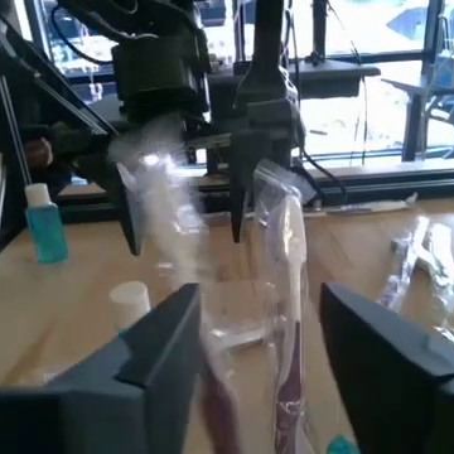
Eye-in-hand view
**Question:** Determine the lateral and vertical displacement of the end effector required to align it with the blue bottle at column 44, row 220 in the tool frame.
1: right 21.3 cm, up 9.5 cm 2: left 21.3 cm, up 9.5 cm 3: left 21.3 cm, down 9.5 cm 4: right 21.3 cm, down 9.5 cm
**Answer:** 3

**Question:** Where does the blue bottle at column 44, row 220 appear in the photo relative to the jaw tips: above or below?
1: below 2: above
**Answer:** 2

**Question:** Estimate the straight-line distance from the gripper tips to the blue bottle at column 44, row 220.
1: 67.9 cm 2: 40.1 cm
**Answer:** 2

